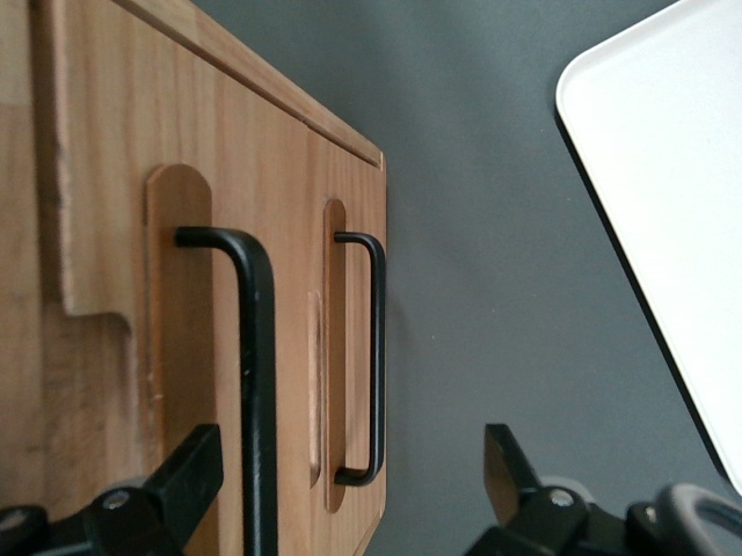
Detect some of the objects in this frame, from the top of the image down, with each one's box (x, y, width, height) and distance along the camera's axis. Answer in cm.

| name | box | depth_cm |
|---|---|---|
| wooden cabinet | [0, 0, 386, 555] | 12.6 |
| white tray | [556, 0, 186, 493] | 34.8 |

